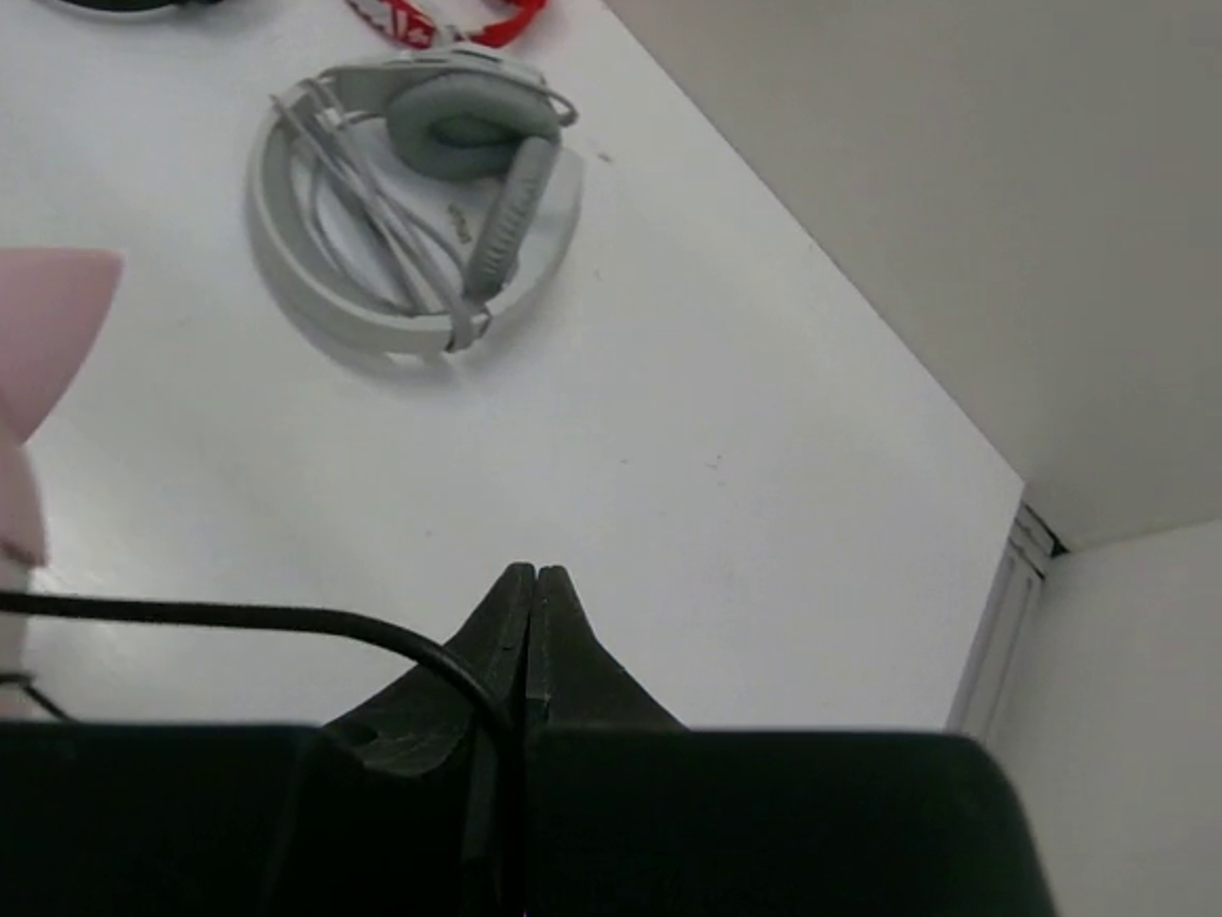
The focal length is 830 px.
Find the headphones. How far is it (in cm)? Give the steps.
Location: (354, 198)
Edges: (249, 223), (581, 182)
Apparent size = √((581 − 249)² + (223 − 182)²) = 335 px
Physical size ≈ 20.3 cm
Distance = focal length × physical size ÷ apparent size = 830 × 20.3 ÷ 335 = 50.3 cm
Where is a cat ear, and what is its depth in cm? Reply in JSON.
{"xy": [24, 310], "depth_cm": 18.1}
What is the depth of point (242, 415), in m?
0.467
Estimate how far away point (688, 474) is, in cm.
61.9
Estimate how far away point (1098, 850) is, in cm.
59.4
